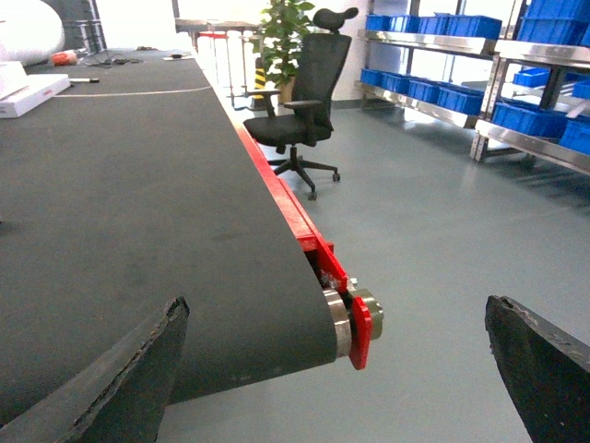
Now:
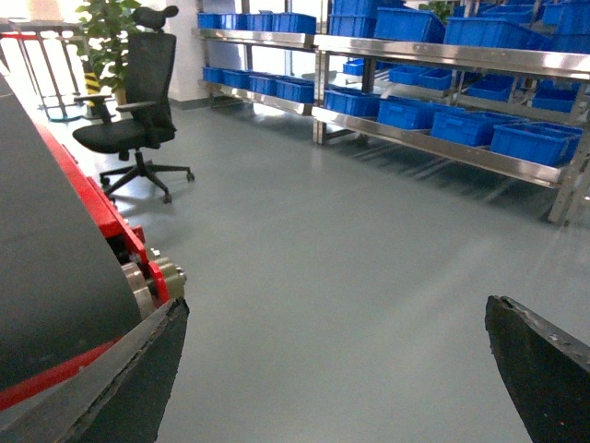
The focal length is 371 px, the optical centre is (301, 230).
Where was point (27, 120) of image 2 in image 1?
[223, 113]
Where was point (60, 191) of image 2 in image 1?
[256, 191]
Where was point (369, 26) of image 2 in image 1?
[574, 31]
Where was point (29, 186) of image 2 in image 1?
[229, 182]
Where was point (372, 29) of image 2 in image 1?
[579, 34]
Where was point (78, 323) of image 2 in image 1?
[280, 348]
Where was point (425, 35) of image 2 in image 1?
out of view
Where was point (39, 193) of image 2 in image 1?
[238, 190]
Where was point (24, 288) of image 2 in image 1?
[235, 297]
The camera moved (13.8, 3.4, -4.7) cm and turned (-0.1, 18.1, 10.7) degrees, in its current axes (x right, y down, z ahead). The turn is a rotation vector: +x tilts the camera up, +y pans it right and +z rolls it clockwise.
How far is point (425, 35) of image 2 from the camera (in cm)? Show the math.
Match in image 1: out of view, so can't triangulate
Estimated depth ≈ 227.0 cm
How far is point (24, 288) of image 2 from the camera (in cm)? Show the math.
Match in image 1: (235, 297)
Lens distortion: small
With the camera's turn undone = (235, 297) rotated by (0.1, -18.1, -10.7) degrees = (119, 328)
Shift in x = 119 - 24 = 95 px
Pixels from centre = 119 - 301 = -182 px
Depth = (focal length × move right - pixels from centre × move ahead) / shift = (371 × 13.8 - (-182) × (-4.7)) / 95 = (5119.8 - 855.4) / 95 = 4264.4 / 95 = 44.9 cm
